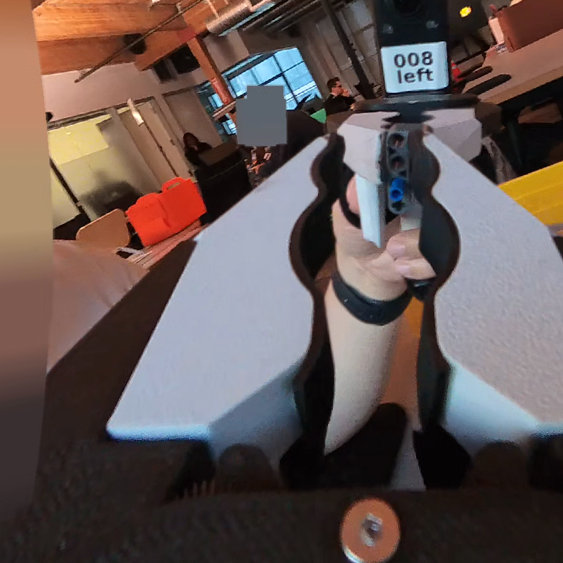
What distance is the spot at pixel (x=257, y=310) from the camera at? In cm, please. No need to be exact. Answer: About 8 cm from the camera.
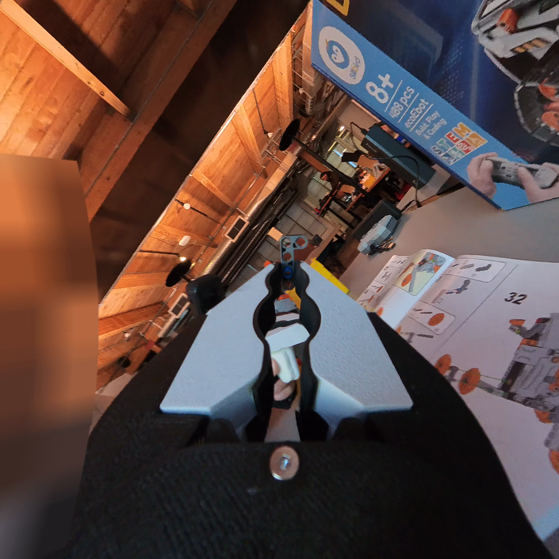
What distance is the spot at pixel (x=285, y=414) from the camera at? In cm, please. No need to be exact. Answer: About 37 cm from the camera.
